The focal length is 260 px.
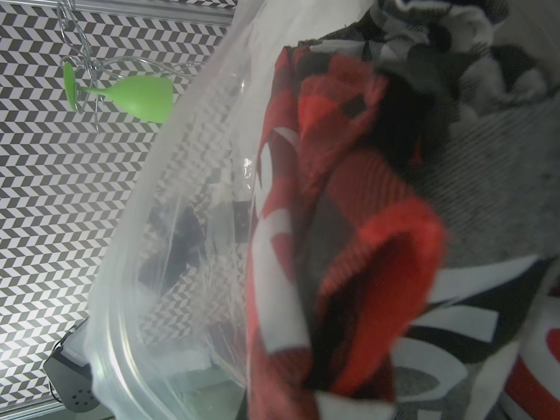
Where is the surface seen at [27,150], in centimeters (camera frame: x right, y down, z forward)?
(-58.7, -12.7, 54.3)

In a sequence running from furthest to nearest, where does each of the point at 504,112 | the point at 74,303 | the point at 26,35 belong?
1. the point at 74,303
2. the point at 26,35
3. the point at 504,112

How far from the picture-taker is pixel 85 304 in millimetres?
673

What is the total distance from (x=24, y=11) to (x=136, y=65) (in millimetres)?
222

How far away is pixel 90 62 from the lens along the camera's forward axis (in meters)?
0.566

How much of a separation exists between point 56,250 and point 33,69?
1.310ft

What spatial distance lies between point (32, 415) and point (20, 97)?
79.8cm

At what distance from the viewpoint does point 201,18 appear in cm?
64.2

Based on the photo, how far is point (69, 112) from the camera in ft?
1.855

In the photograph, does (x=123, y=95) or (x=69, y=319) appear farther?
(x=69, y=319)

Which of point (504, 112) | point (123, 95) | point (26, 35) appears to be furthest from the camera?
point (26, 35)

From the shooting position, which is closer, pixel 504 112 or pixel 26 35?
pixel 504 112

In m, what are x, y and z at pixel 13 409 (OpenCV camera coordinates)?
(-0.742, 0.517, 0.649)

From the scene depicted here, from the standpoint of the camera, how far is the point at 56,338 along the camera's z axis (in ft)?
2.150

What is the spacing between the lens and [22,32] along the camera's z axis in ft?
1.652

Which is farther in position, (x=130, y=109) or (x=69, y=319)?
(x=69, y=319)

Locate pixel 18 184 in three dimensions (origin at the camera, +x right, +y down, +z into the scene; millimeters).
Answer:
(-613, -56, 546)

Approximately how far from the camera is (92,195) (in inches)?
24.32

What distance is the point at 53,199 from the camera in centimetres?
58.2

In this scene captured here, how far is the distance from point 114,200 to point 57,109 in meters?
0.229

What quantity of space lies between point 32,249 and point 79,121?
318mm

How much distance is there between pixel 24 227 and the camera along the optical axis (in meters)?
0.567

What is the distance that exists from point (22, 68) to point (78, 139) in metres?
0.163
